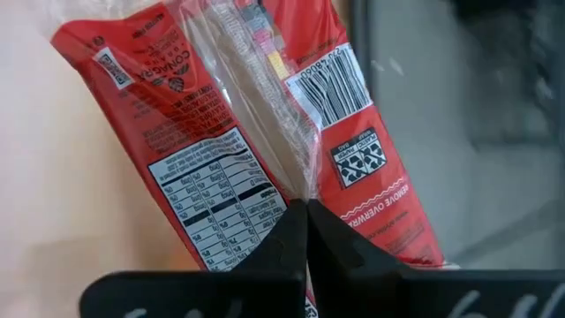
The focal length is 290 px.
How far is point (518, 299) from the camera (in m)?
0.036
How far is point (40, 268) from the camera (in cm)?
22.3
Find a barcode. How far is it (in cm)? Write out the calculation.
Location: (328, 89)
Opposite edges: (299, 103), (361, 72)
Size in the image = √((361 - 299)² + (103 - 72)²) = 69 px
Actual size ≈ 2.9 cm
Distance from the camera = focal length · actual size / size in the image = 290 · 2.9 / 69 = 12.2 cm
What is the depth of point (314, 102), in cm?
11.5
